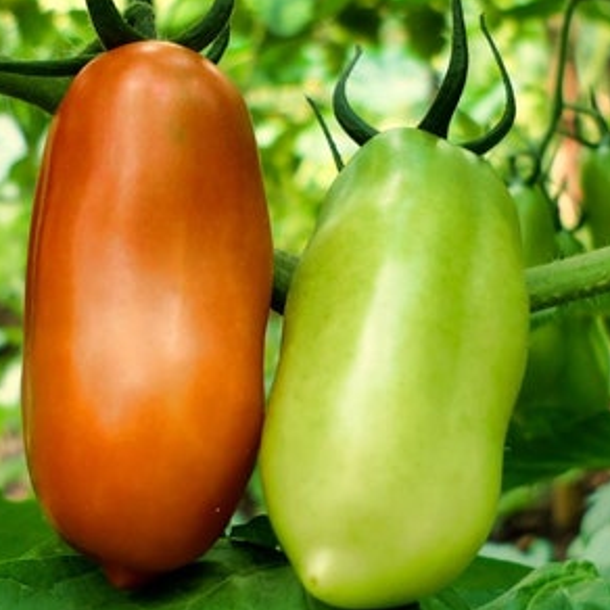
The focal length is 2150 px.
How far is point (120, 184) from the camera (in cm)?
35.8
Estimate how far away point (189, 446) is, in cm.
34.6
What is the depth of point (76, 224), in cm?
35.9
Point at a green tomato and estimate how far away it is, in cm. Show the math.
Position in the image: (397, 372)
Edge pixels: (360, 606), (435, 138)
Apparent size = sqrt((435 - 360)^2 + (606 - 138)^2) = 474 px
Real size ≈ 7.6 cm
Distance from the camera = focal length * real size / apparent size = 2150 * 7.6 / 474 = 34.5 cm
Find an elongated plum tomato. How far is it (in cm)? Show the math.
Position in the image: (145, 310)
Edge pixels: (132, 585), (157, 42)
Apparent size = sqrt((157 - 132)^2 + (585 - 42)^2) = 544 px
Real size ≈ 9.0 cm
Distance from the camera = focal length * real size / apparent size = 2150 * 9.0 / 544 = 35.6 cm
